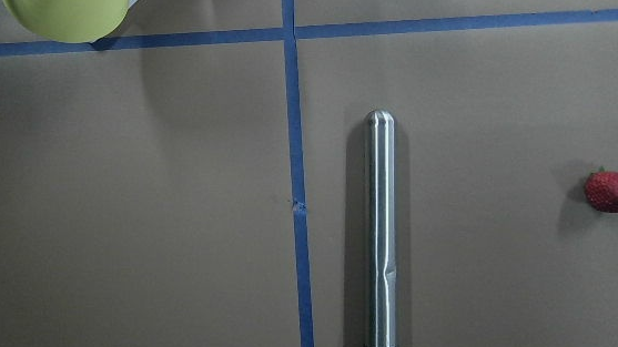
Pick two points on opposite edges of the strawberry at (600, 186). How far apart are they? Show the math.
Real size ≈ 3.0 cm
Edge pixels: (600, 170), (600, 211)
Size in the image = 211 − 170 = 41 px
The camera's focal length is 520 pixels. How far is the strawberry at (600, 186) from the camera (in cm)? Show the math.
Depth = focal length × real size / size in the image = 520 × 3.0 / 41 = 38.0 cm
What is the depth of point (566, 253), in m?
0.390
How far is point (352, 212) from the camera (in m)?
0.393
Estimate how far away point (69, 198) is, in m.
0.396
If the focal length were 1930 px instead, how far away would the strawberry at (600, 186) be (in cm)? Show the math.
Depth = focal length × real size / size in the image = 1930 × 3.0 / 41 = 141.2 cm
